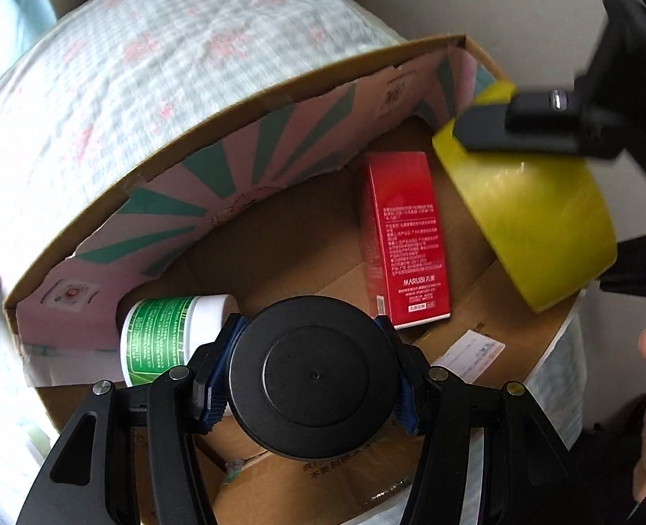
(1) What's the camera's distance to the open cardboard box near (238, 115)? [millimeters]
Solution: 94
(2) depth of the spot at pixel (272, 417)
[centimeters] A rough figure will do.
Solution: 7
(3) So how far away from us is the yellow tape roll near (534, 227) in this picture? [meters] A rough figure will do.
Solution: 0.07
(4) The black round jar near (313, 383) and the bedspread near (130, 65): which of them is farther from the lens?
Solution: bedspread
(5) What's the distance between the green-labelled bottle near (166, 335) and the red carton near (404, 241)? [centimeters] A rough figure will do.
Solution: 14
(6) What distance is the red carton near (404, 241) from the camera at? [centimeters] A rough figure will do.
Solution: 15
